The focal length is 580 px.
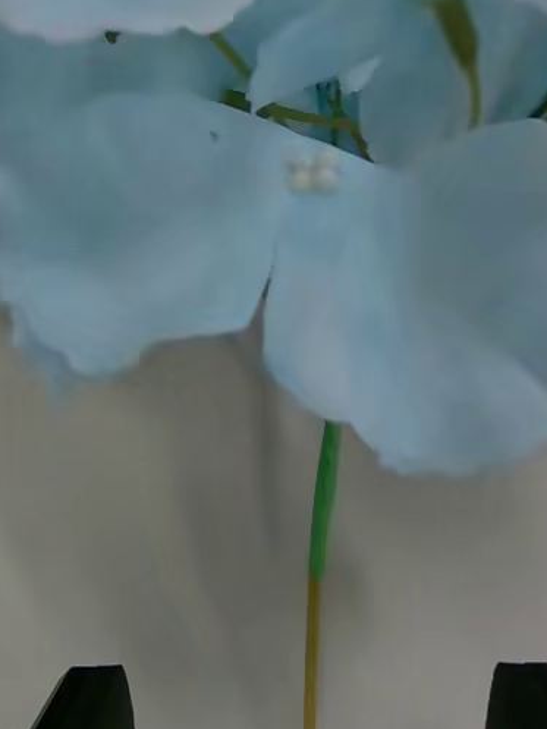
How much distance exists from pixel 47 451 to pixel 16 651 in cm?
5.4

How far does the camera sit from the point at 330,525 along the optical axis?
0.481 feet

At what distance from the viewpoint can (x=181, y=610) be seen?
148 millimetres

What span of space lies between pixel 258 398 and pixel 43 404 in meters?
0.06

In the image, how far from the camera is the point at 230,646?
0.14m

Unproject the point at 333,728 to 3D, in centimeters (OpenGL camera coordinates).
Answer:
(1.5, -8.9, -13.4)

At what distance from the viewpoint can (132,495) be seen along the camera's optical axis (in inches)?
6.22

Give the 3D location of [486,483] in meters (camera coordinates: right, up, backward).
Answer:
(0.054, -0.030, -0.143)

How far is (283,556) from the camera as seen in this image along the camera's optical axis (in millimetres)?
147

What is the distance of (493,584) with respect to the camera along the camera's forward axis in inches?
5.37

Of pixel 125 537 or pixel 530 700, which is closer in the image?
pixel 530 700

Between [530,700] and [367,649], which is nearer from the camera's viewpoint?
[530,700]

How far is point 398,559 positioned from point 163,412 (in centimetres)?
7.4

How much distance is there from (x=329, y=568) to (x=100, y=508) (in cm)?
6.5

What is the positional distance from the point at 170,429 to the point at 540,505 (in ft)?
0.32

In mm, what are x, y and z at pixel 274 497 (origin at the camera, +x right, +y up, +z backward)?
(0, -35, -151)

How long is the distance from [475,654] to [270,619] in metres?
0.05

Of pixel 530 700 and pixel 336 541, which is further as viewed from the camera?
pixel 336 541

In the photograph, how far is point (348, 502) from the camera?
0.15 meters

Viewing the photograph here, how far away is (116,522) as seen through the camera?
0.16 metres

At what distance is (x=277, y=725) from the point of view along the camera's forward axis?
137 mm
